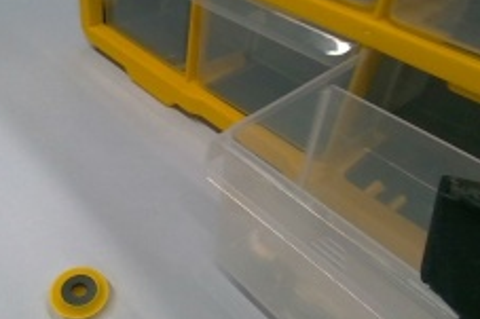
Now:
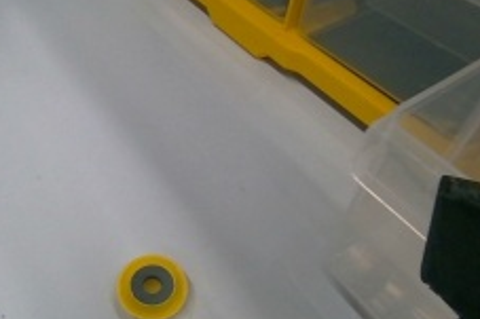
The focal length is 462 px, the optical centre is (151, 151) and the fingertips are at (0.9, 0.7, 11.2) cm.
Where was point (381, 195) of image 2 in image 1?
[237, 198]
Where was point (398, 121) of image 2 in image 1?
[233, 134]
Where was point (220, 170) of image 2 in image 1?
[137, 197]
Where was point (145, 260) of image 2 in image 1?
[73, 271]
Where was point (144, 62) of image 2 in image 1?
[72, 113]
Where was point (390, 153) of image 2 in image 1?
[235, 161]
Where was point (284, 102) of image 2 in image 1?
[191, 140]
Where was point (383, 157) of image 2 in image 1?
[231, 165]
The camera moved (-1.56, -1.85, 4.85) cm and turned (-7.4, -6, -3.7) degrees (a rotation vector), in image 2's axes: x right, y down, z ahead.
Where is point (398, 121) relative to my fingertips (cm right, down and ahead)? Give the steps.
Match in image 1: (233, 134)
Lens distortion: small
With the camera's turn undone = (233, 134) rotated by (7.4, 6, 3.7) degrees = (288, 80)
Shift in x = 288 - 398 = -110 px
Pixels from centre = 288 - 151 = 137 px
Depth = (focal length · move right - pixels from centre · move ahead) / shift = (462 · (-1.56) - 137 · 4.85) / (-110) = (-720.72 - 664.45) / (-110) = -1385.17 / (-110) = 12.6 cm
Right of the camera = (x - centre x) · depth / focal length = (398 - 151) · 12.6 / 462 = 6.7 cm
Down from the camera = (y - centre y) · depth / focal length = (121 - 151) · 12.6 / 462 = -0.8 cm
Offset = (right, down, depth) - fingertips = (6.7, -0.8, 12.6) - (0.9, 0.7, 11.2) = (5.8, -1.5, 1.4) cm
Between the fingers? no
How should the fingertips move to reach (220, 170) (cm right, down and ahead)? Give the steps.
Match in image 1: (137, 197)
Lens distortion: small
With the camera's turn undone = (137, 197) rotated by (7.4, 6, 3.7) degrees = (184, 138)
Shift in x = 184 - 220 = -36 px
Pixels from centre = 184 - 151 = 33 px
Depth = (focal length · move right - pixels from centre · move ahead) / shift = (462 · (-1.56) - 33 · 4.85) / (-36) = (-720.72 - 160.05) / (-36) = -880.77 / (-36) = 24.5 cm
Right of the camera = (x - centre x) · depth / focal length = (220 - 151) · 24.5 / 462 = 3.7 cm
Down from the camera = (y - centre y) · depth / focal length = (170 - 151) · 24.5 / 462 = 1.0 cm
Offset = (right, down, depth) - fingertips = (3.7, 1.0, 24.5) - (0.9, 0.7, 11.2) = (2.8, 0.3, 13.3) cm
Between the fingers? no
